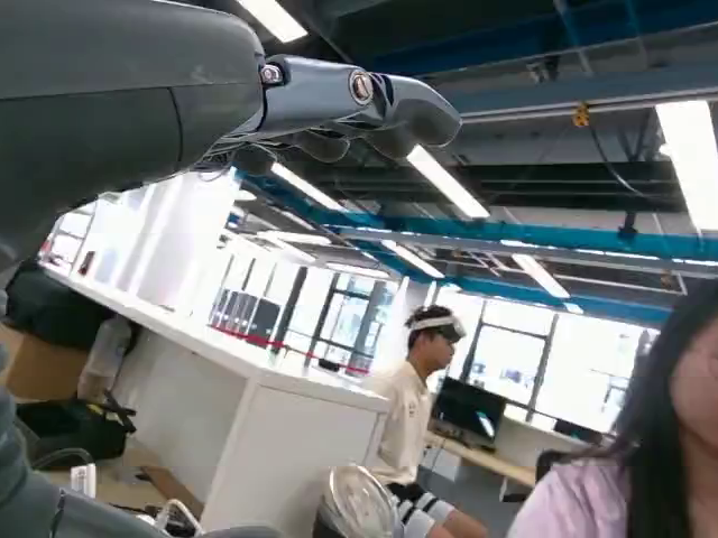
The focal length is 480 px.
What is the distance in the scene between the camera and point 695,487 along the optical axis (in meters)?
0.580

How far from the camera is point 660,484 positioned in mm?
582

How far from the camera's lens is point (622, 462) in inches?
24.14

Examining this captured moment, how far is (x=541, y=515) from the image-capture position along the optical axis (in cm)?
58.6
